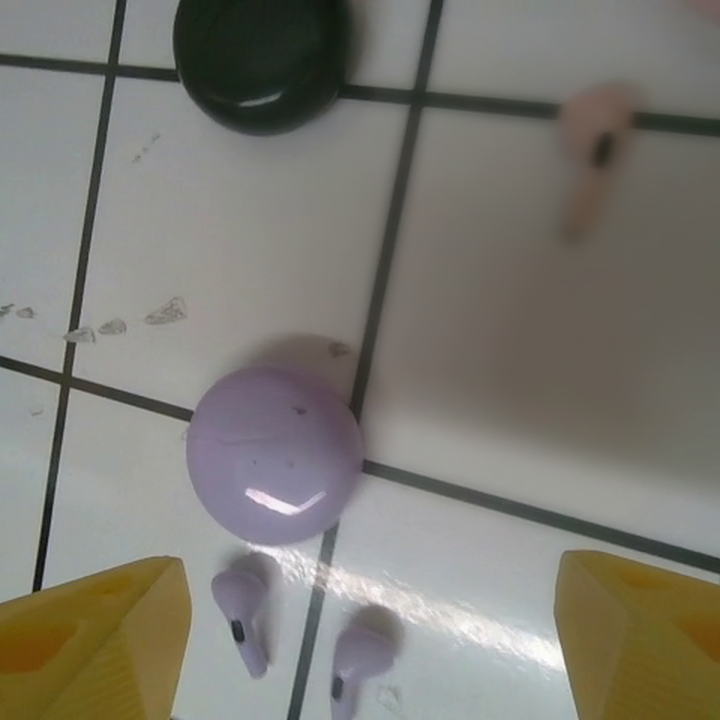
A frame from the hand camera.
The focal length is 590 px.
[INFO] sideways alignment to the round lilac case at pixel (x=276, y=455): 23 mm left
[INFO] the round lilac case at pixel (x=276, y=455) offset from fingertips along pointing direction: 56 mm
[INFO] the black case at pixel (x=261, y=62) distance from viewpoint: 150 mm
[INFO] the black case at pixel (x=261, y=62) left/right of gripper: left
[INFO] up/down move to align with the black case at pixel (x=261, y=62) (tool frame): 75 mm up
